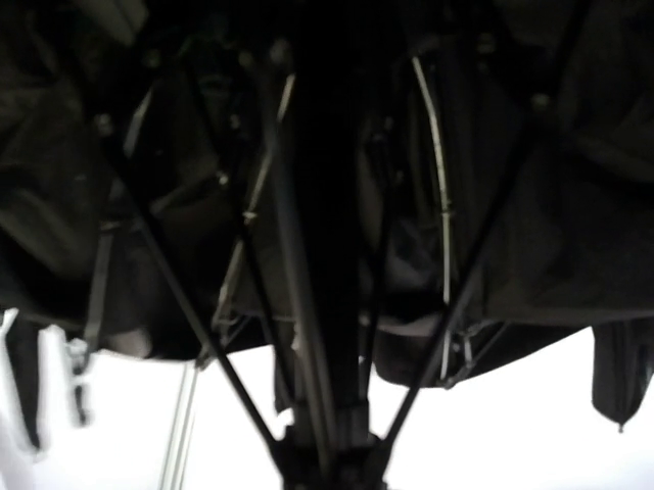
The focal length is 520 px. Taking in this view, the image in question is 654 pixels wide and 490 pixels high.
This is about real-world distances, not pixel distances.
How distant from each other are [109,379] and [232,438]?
22.6 cm

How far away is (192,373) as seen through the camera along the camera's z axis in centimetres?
90.6

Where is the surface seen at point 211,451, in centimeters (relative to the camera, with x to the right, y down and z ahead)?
(-19.1, 35.6, 85.3)

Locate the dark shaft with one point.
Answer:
(317, 306)

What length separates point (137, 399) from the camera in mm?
849

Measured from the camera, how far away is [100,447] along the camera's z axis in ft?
2.619

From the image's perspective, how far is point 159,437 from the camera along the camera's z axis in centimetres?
87.9

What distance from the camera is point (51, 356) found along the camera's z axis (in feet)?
2.440

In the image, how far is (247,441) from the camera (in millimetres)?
798

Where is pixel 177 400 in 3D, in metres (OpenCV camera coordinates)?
(-0.261, 0.281, 0.903)

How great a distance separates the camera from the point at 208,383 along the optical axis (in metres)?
0.902

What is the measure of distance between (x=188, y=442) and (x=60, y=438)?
0.231 m

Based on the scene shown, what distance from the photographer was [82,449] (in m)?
0.775

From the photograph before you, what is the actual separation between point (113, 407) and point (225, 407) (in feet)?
0.618
